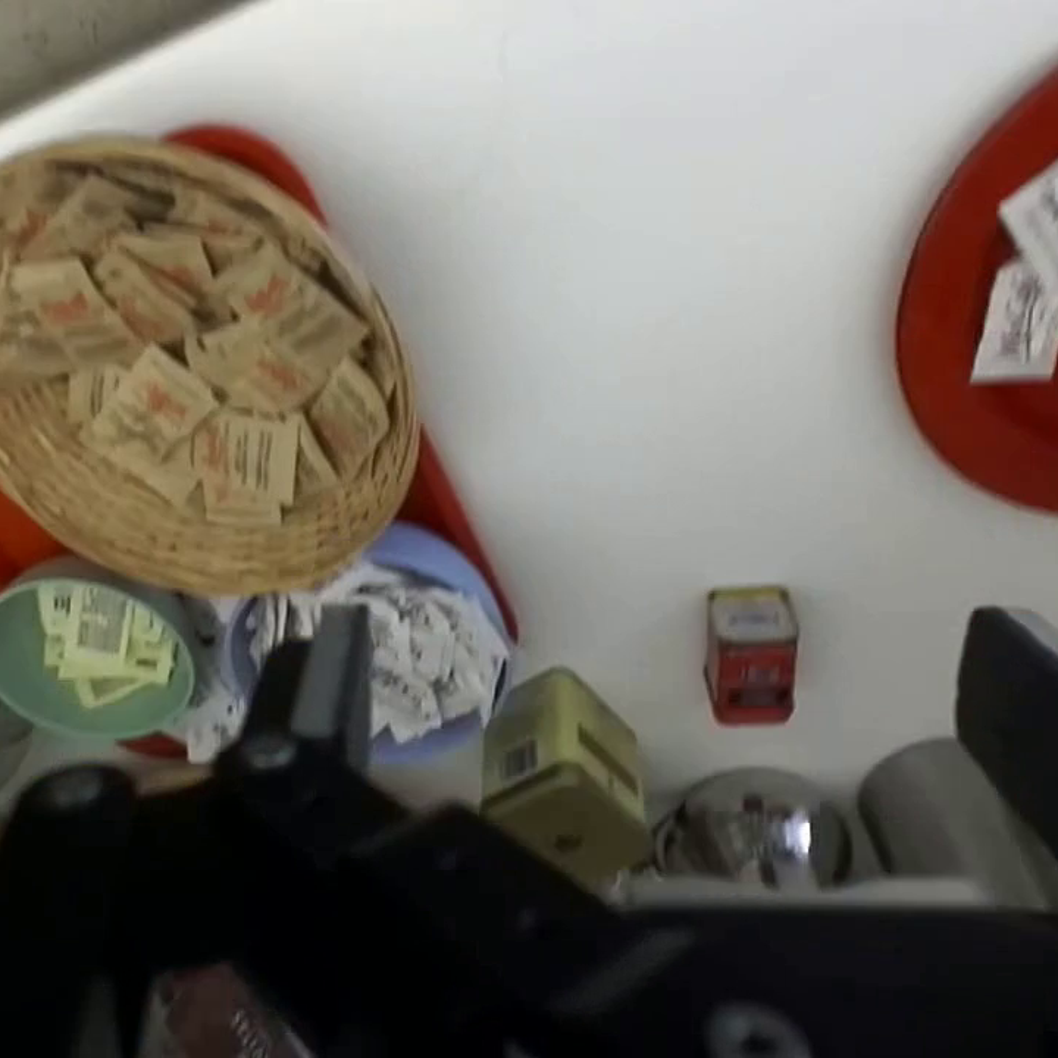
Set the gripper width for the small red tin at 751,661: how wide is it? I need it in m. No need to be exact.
about 0.05 m

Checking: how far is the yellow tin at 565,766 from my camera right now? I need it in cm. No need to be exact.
about 59 cm

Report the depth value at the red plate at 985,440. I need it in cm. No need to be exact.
about 54 cm

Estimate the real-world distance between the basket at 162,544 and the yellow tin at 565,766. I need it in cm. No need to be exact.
about 25 cm

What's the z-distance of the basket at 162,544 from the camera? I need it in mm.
about 541 mm

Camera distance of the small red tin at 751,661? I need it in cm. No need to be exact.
about 59 cm

